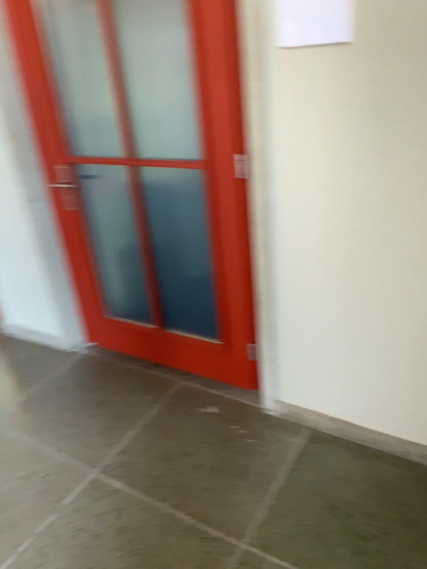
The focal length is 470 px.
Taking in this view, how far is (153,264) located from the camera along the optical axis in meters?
2.25

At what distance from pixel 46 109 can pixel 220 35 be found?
3.41 ft

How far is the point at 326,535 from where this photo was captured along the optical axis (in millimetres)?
1596

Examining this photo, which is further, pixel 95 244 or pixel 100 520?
pixel 95 244

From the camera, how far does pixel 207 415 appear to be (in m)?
2.16

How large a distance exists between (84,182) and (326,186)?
5.29ft

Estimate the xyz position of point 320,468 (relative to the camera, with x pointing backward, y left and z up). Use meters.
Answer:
(-1.84, -0.42, -0.74)

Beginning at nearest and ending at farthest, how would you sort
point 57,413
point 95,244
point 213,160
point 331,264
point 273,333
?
point 331,264, point 213,160, point 273,333, point 57,413, point 95,244

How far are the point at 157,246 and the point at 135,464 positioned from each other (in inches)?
37.6

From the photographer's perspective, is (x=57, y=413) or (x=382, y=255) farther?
(x=57, y=413)

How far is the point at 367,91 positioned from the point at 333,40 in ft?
0.58

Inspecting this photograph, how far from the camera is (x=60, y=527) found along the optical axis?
172 cm

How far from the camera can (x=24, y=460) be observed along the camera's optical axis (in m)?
2.03

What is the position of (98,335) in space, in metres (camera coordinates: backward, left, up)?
(-2.63, 0.64, -0.32)

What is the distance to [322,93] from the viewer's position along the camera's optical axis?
4.76 ft

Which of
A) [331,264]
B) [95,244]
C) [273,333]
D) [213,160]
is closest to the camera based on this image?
[331,264]

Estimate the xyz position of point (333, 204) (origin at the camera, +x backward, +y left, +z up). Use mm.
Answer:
(-1588, -408, 249)

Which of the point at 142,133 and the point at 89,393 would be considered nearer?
the point at 142,133

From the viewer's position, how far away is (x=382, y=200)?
4.91 ft

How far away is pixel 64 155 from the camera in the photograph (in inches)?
94.1

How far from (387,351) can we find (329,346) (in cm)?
22

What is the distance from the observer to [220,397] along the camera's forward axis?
7.43 feet

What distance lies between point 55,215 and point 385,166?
1.60 meters
